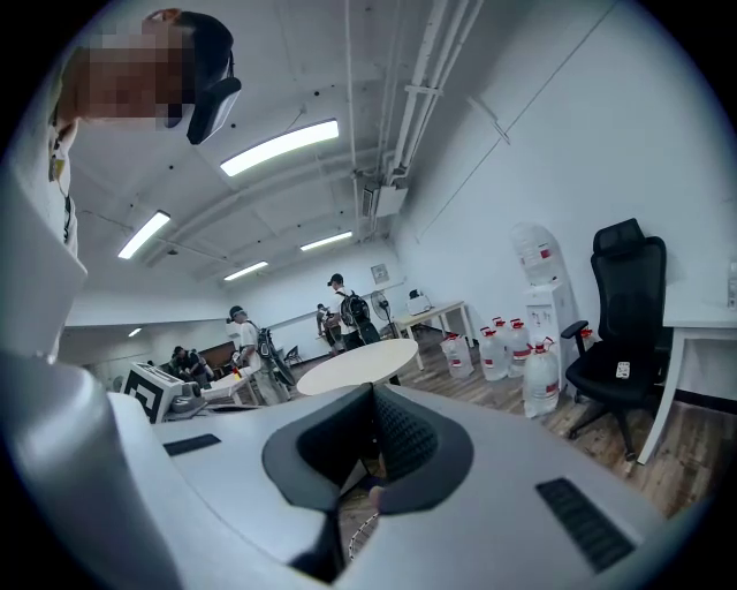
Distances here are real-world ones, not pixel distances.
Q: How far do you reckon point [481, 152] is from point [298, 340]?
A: 6.59 m
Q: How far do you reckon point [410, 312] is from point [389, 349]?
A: 1.76 m
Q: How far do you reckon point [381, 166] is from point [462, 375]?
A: 3.62 m
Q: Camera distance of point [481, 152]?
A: 1.39 m
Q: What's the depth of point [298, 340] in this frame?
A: 5.76 m
